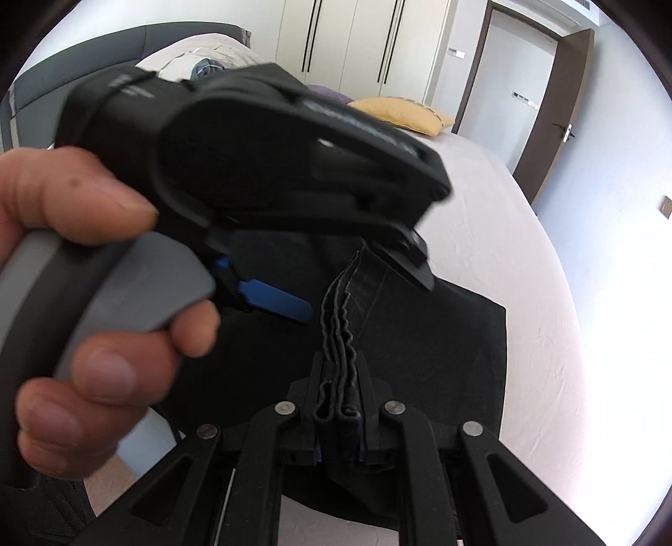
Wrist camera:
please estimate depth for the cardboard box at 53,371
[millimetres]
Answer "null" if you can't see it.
null
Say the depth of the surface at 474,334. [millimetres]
177mm
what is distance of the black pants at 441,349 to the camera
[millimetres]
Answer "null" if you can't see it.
167mm
